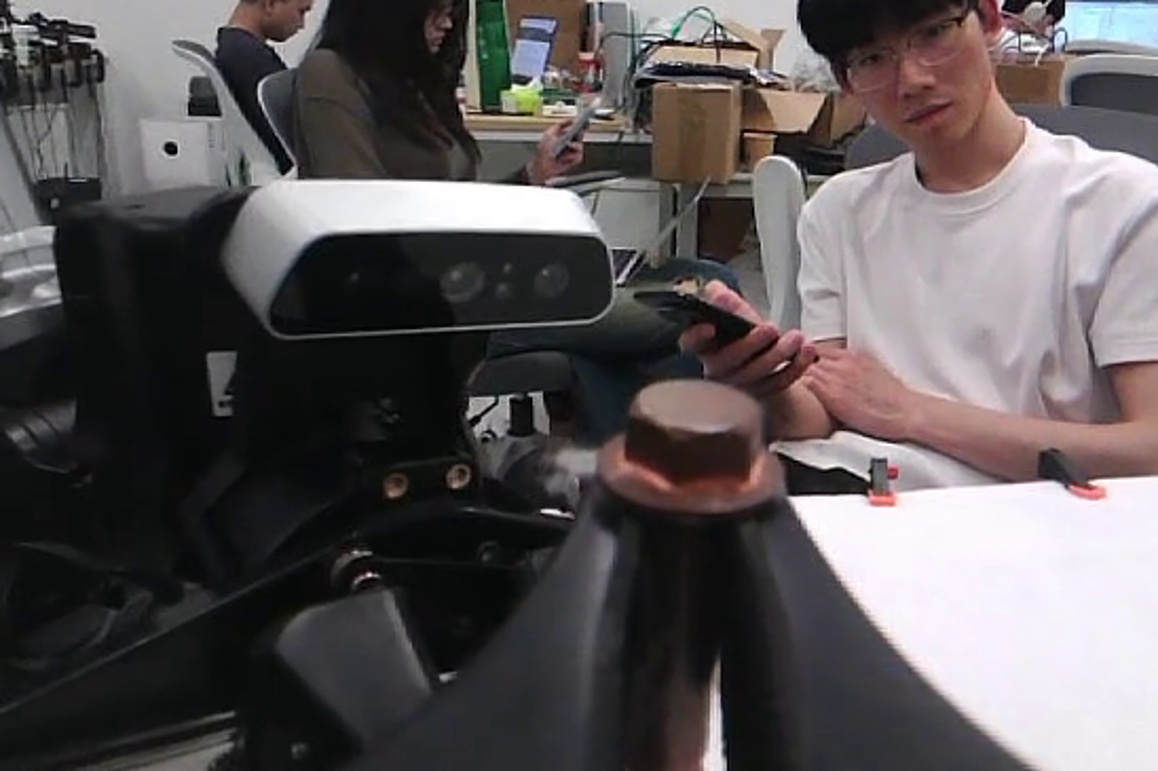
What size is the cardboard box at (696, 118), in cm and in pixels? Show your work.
Actual size ≈ 18.7 cm
Edges: (696, 85), (696, 180)
Apparent size = 180 - 85 = 95 px
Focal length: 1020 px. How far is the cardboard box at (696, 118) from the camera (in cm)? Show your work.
Distance = focal length * actual size / apparent size = 1020 * 18.7 / 95 = 200.8 cm
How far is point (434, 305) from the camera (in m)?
0.202
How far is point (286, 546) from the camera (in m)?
0.183
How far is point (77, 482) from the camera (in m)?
0.262
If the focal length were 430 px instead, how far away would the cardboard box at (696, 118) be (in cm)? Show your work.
Distance = focal length * actual size / apparent size = 430 * 18.7 / 95 = 84.6 cm
